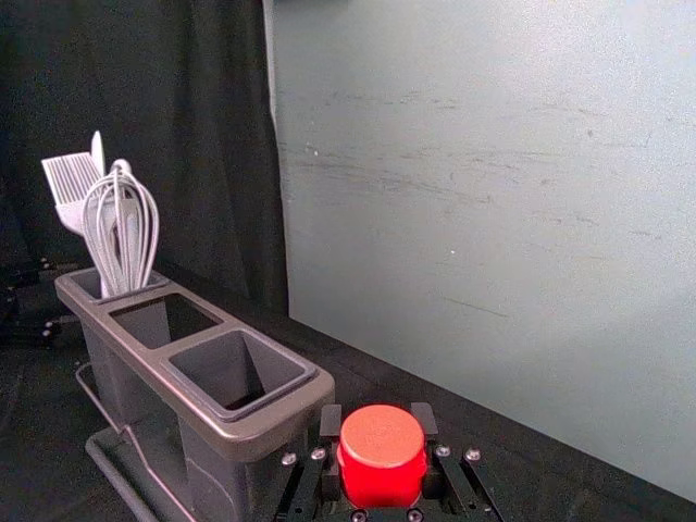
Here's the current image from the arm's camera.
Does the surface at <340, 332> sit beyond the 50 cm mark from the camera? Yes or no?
Yes
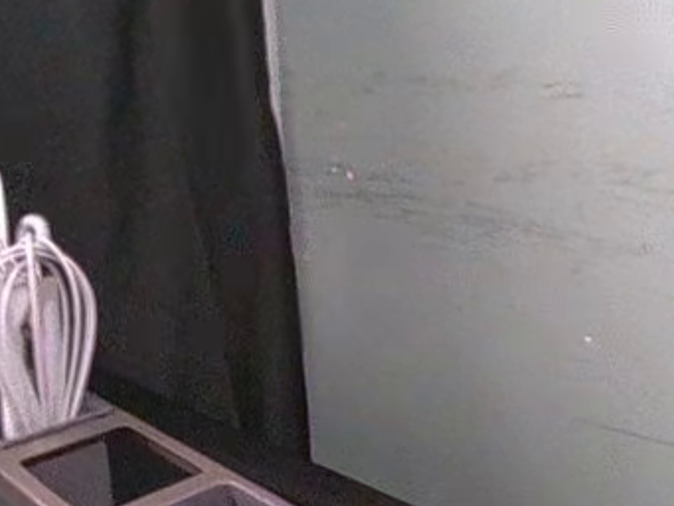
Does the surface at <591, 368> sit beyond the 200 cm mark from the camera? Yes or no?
No
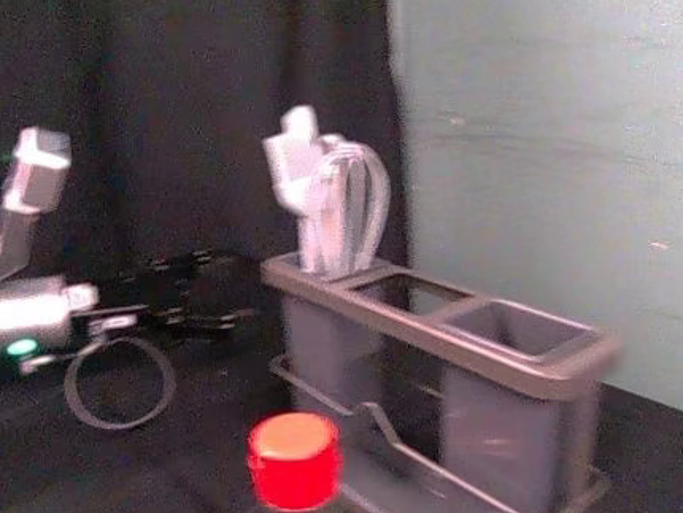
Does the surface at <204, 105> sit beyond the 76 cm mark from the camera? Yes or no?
Yes
